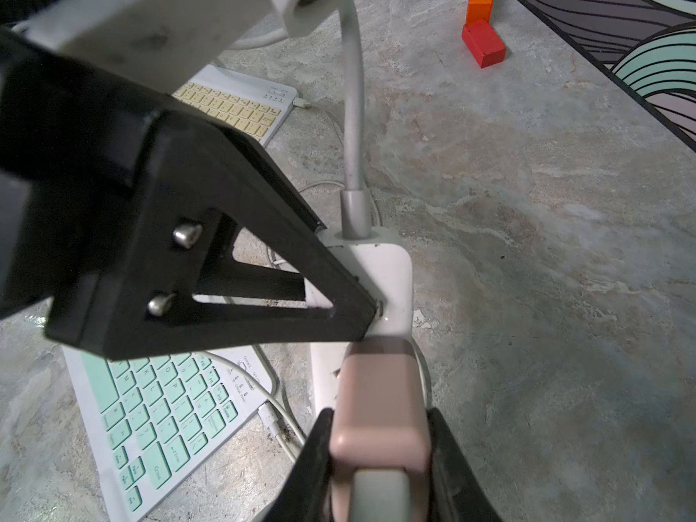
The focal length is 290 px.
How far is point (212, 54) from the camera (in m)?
0.091
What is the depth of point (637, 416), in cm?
21.1
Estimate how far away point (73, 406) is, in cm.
26.8
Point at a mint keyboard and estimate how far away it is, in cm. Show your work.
Location: (165, 406)
Endpoints: (89, 437), (256, 391)
Span in pixels = √((256 - 89)² + (437 - 391)²) = 173 px
True span ≈ 15.3 cm
Distance from the camera = focal length × true span / span in pixels = 290 × 15.3 / 173 = 25.6 cm
